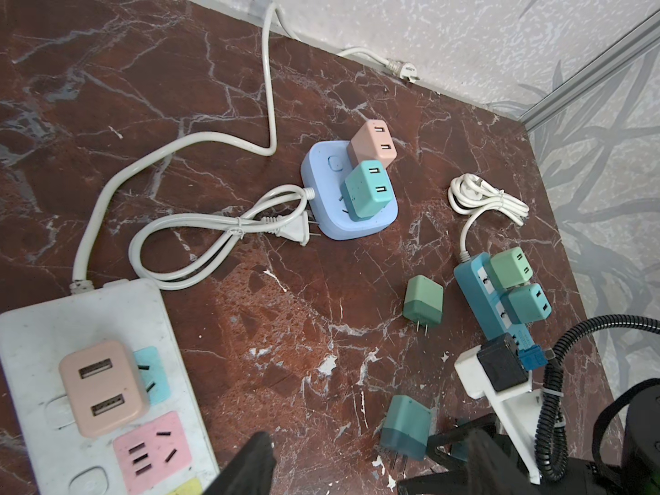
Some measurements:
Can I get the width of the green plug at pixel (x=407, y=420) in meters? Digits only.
0.047
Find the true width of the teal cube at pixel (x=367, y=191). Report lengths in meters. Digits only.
0.051
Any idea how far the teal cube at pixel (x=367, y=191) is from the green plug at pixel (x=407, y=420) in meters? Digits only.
0.208
